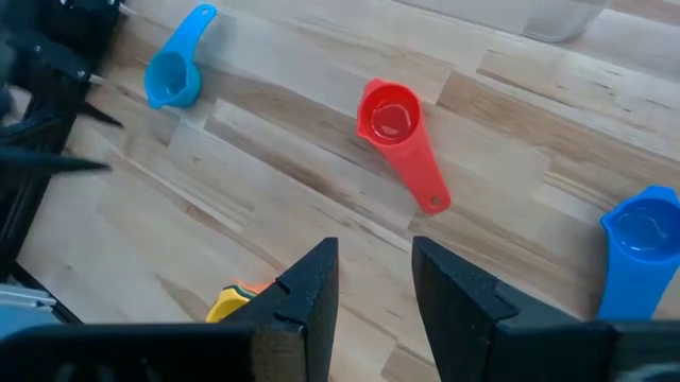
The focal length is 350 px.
planar end effector move to the small blue cup at column 171, row 75:
Left by 9 inches; up by 2 inches
the small blue cup at column 171, row 75 depth estimate:
17 inches
